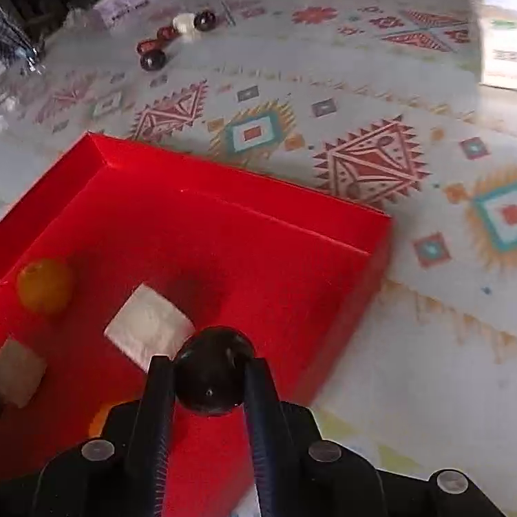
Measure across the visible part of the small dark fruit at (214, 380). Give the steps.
Actual span ~ 2.7 cm
Edge pixels: (214, 326), (214, 416)
Apparent span = 416 - 326 = 90 px
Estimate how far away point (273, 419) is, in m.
0.085
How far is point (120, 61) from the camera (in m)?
0.474
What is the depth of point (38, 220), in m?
0.301
